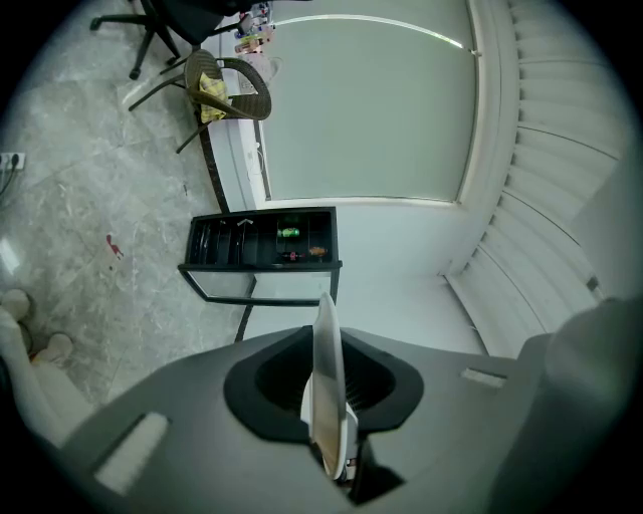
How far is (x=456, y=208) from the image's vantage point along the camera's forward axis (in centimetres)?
130.3

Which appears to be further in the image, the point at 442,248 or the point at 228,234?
the point at 442,248

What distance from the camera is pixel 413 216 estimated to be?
4.396ft

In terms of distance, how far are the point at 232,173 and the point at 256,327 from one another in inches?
61.73

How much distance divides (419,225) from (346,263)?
0.903 metres

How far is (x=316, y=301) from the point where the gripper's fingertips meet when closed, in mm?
940

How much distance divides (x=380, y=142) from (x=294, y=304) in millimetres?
1499

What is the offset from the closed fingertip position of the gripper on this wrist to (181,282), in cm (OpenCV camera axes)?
(-97.1, 13.7, 69.9)

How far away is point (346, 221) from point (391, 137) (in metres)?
0.870

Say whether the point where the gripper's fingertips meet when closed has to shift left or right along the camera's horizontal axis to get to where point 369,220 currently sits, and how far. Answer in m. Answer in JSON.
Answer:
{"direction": "right", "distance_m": 0.436}

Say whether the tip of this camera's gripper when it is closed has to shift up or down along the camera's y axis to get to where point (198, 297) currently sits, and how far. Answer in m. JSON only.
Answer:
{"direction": "down", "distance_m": 0.280}

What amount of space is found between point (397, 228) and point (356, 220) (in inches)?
17.69

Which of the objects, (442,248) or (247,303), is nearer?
(247,303)

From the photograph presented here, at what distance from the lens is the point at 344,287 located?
190.6 cm

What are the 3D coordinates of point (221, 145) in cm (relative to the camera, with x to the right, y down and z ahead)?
(-78.7, -86.2, 90.1)

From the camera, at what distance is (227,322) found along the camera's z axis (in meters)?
1.319

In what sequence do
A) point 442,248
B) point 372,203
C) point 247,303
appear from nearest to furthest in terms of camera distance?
point 247,303 → point 372,203 → point 442,248

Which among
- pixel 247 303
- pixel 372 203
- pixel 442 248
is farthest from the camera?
pixel 442 248

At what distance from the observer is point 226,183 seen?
1.107 metres

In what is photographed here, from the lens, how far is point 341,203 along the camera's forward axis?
4.385 feet

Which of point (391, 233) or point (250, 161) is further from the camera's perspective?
point (391, 233)

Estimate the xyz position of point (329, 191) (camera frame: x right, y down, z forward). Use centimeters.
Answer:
(6.6, -61.6, 139.7)

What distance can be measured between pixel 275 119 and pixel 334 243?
114.8cm

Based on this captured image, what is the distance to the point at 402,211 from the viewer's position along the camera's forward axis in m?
1.307

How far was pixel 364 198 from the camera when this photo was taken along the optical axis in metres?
1.425

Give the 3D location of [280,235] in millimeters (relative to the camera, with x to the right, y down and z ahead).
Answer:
(-302, -143, 1079)

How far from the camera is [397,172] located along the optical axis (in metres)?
1.251
